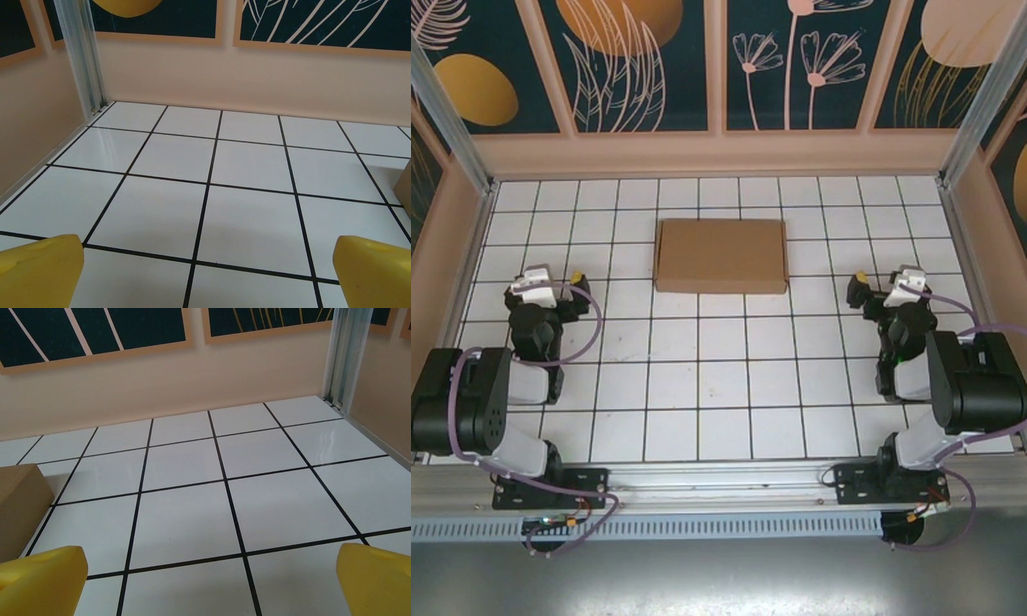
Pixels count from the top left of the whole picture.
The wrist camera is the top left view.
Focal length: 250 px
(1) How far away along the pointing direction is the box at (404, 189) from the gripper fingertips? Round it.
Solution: 16 cm.
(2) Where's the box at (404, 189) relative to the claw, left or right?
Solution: Right.
